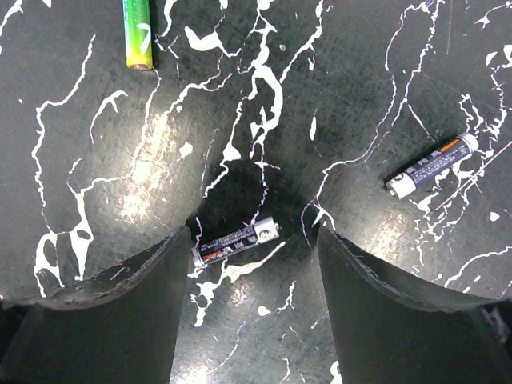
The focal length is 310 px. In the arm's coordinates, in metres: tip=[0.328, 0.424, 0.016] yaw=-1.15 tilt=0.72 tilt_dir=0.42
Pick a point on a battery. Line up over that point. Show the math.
Battery: at (462, 146)
Spot straight below the gripper: (255, 235)
Error right in the image ≈ 0.093 m
Error up in the image ≈ 0.042 m
Image right, in the arm's axes = (cos(yaw), sin(yaw)) = (cos(-1.15), sin(-1.15)) = (0.408, -0.913)
Image up, in the arm's axes = (-sin(yaw), cos(yaw)) = (0.913, 0.408)
Move = error right × image right + error up × image up = 0.093 × (0.408, -0.913) + 0.042 × (0.913, 0.408) = (0.076, -0.068) m
New position = tip + move = (0.328, 0.424) + (0.076, -0.068) = (0.404, 0.356) m
Distance to move = √(0.076² + (-0.068)²) = 0.102 m
Lined up before the move (within 0.02 m)? 0.102 ≥ 0.02, so no
